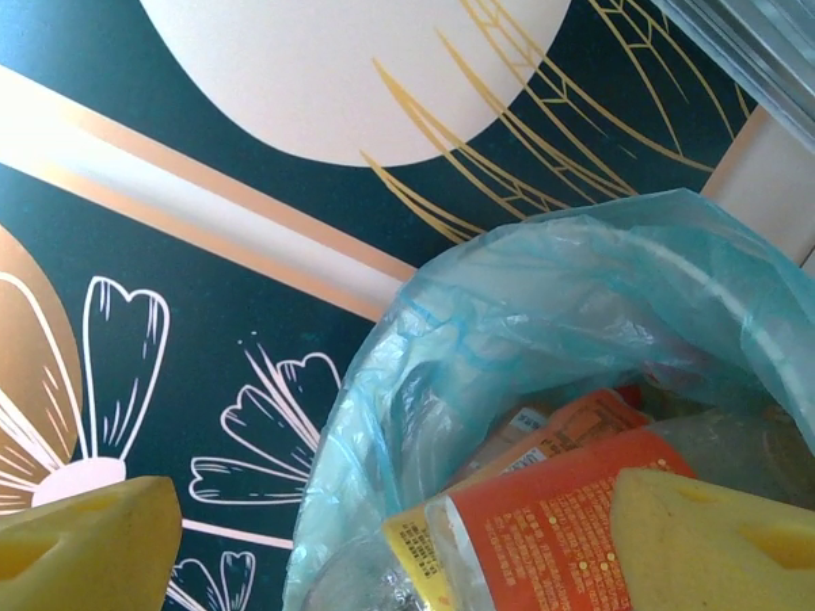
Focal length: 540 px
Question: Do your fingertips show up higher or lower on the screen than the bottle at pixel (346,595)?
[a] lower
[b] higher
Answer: [b]

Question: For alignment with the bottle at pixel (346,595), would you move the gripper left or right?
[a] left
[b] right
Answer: [a]

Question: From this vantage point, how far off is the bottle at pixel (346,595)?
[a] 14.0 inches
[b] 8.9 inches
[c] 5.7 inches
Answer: [b]

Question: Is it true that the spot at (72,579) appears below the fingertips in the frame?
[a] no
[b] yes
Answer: [b]

